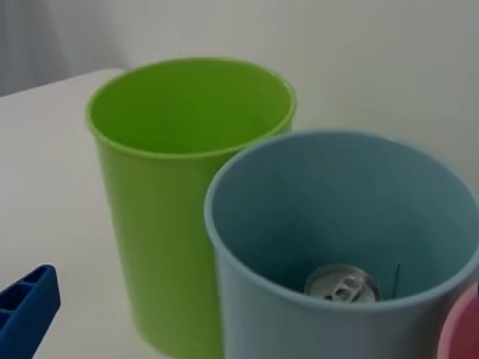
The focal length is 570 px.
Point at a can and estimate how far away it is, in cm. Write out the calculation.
Position in the image: (328, 282)
Opposite edges: (306, 283), (375, 283)
Size in the image = 375 - 306 = 69 px
Physical size ~ 5.2 cm
Depth = focal length * physical size / size in the image = 570 * 5.2 / 69 = 43.0 cm
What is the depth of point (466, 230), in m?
0.337
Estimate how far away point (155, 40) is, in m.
0.906
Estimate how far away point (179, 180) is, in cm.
38.8
